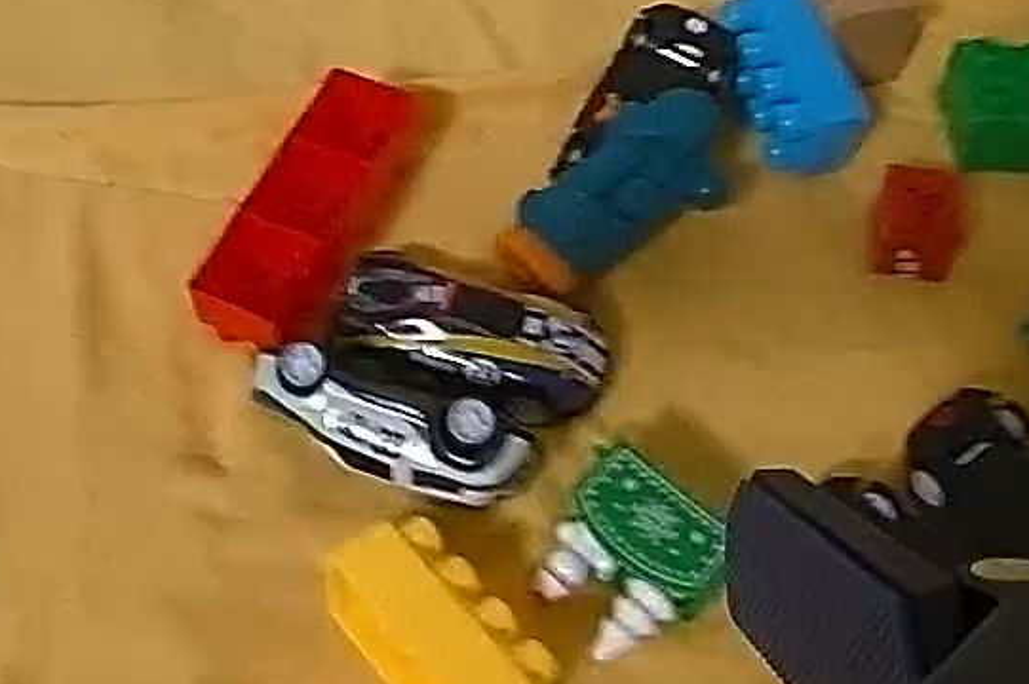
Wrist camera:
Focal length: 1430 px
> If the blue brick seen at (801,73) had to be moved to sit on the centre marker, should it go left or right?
Left.
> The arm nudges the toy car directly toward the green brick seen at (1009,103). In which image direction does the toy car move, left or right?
Right.
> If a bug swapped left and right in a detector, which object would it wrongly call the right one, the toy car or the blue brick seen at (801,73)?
The toy car.
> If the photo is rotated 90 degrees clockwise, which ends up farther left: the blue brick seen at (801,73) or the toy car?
The toy car.
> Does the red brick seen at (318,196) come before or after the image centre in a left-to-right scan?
Before.
